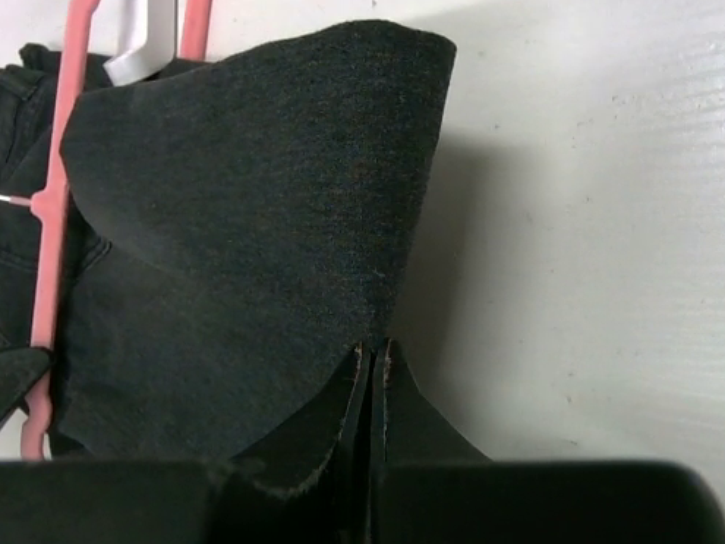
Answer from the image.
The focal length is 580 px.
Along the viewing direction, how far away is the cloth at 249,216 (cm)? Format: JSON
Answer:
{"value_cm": 19.5}
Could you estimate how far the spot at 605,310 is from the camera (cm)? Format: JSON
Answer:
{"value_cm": 17.9}
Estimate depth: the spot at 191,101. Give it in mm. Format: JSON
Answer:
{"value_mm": 219}
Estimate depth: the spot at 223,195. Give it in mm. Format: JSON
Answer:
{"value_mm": 205}
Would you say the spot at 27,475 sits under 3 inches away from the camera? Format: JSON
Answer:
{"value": true}
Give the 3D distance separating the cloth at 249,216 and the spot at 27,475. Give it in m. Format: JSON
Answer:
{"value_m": 0.164}
